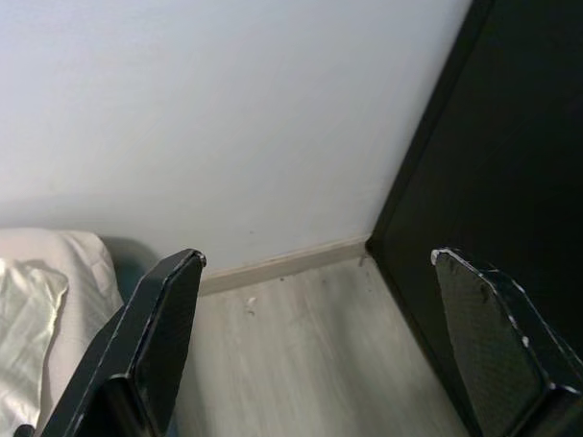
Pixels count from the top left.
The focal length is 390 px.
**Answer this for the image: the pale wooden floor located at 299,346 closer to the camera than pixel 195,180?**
No.

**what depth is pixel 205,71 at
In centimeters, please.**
Roughly 46 cm.

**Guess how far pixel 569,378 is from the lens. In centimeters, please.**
Roughly 6 cm.

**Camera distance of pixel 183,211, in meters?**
Roughly 0.65 m.

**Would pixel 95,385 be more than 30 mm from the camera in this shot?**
Yes.

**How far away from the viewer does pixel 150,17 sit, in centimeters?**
Roughly 40 cm.

